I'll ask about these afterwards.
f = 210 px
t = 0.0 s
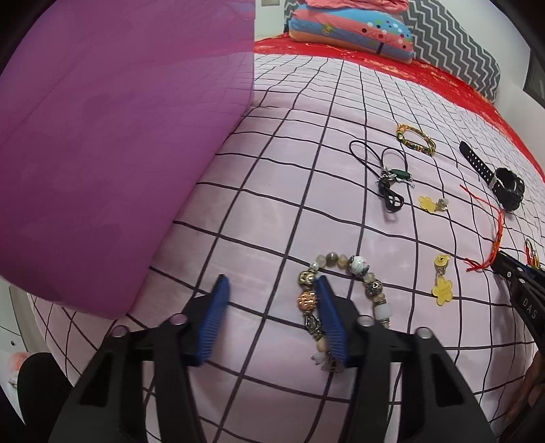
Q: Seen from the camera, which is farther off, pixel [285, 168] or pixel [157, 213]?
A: It would be pixel [285, 168].
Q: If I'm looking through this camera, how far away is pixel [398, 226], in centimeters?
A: Depth: 14.1cm.
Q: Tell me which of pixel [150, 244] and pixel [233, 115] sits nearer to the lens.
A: The nearer one is pixel [150, 244].
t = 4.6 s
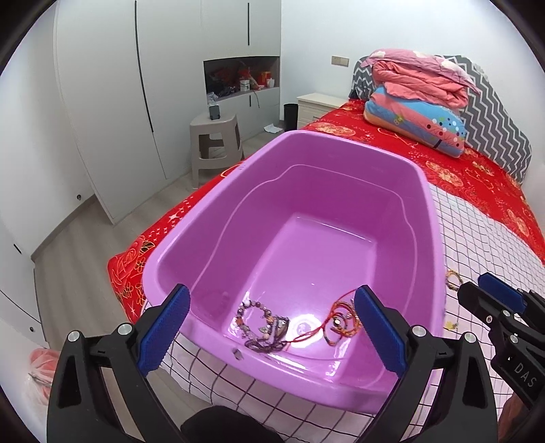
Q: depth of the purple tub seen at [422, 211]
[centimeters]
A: It's roughly 21.9cm from the lens.
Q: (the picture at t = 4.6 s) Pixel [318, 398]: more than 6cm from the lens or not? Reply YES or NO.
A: YES
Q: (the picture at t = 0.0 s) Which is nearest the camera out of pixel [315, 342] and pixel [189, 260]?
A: Pretty sure it's pixel [315, 342].
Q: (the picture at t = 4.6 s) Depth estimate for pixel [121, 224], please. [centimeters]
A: Around 116.5cm.
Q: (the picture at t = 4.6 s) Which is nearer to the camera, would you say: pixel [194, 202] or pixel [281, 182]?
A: Pixel [281, 182], I think.
